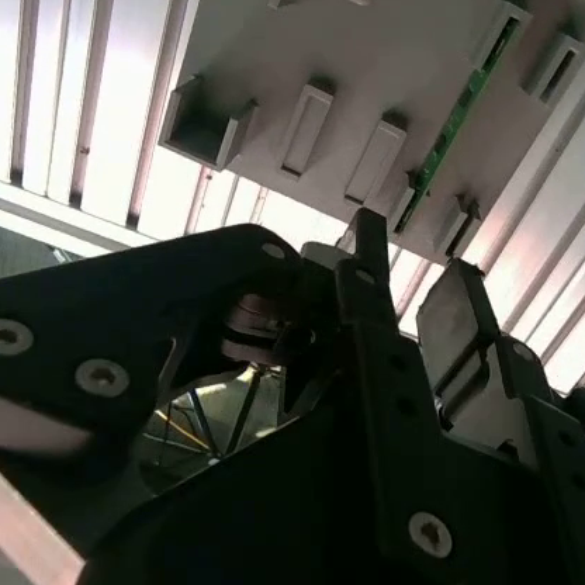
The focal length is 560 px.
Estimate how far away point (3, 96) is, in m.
0.343
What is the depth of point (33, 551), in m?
0.064
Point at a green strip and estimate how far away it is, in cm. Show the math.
Location: (477, 83)
Endpoints: (395, 232), (510, 18)
Size in the image = √((510 − 395)² + (232 − 18)²) = 243 px
Physical size ≈ 13.5 cm
Distance = focal length × physical size / size in the image = 560 × 13.5 / 243 = 31.1 cm
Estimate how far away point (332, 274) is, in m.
0.120
